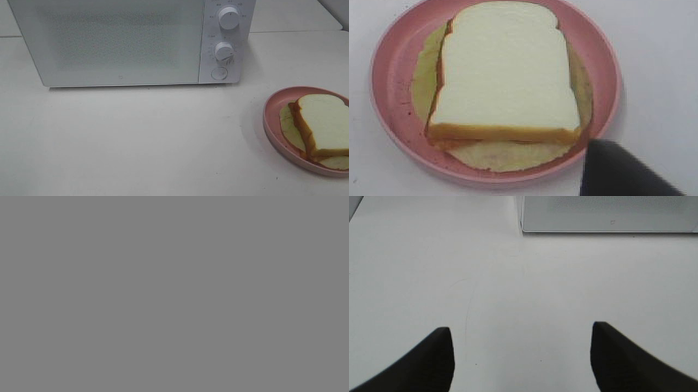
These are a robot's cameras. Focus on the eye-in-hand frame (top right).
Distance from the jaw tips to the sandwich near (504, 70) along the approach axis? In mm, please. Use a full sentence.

The sandwich near (504, 70) lies ahead of the gripper tips, along the gripper axis, by 263 mm.

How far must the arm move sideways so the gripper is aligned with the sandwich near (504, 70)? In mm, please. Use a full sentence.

Taken left-right from the claw, the sandwich near (504, 70) is located 41 mm to the right.

